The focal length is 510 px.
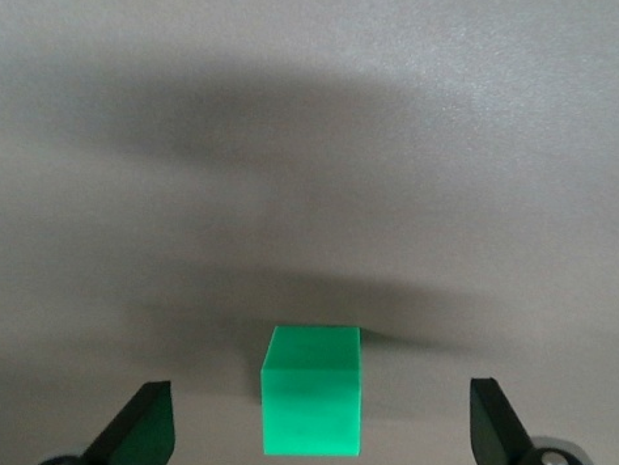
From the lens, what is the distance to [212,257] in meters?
0.205

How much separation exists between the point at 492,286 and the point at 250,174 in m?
0.105

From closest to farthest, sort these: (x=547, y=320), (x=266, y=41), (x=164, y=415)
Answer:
(x=164, y=415), (x=266, y=41), (x=547, y=320)

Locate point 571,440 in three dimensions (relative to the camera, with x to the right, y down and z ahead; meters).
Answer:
(0.114, 0.091, 0.214)

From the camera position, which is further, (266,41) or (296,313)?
(296,313)

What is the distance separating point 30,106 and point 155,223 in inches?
2.44

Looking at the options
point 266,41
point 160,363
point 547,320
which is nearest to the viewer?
point 266,41

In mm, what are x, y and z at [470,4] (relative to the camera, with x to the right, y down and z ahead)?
(57, -81, 170)

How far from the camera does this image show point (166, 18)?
0.595ft

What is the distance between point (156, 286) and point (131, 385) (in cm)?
4.7

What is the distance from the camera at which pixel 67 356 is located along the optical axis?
223 mm

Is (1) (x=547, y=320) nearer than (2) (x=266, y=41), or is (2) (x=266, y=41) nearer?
(2) (x=266, y=41)

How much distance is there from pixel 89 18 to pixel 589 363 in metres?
0.236

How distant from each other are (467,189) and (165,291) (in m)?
0.127

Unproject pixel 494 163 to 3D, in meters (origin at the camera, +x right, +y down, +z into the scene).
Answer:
(0.070, -0.026, 0.185)

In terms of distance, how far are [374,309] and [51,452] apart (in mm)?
157

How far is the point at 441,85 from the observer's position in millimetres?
179

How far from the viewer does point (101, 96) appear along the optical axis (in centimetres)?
19.1

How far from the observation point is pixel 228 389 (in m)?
0.221

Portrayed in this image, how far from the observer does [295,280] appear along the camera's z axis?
0.205m

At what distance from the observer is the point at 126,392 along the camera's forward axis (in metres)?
0.226

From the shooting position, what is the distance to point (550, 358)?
20.5cm
